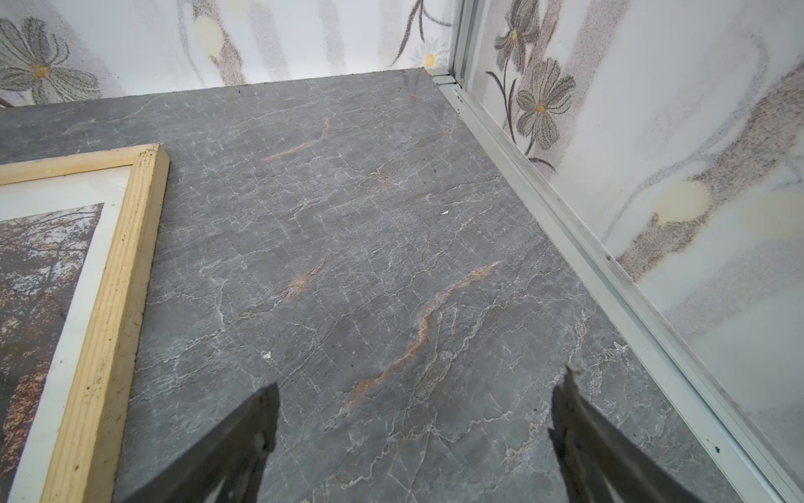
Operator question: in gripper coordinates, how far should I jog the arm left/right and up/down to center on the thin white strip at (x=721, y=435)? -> The sideways and vertical offset from the gripper's axis to the thin white strip at (x=721, y=435) is 0.236 m right and 0.134 m down.
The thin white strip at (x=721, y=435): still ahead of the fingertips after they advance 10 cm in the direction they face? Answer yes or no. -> No
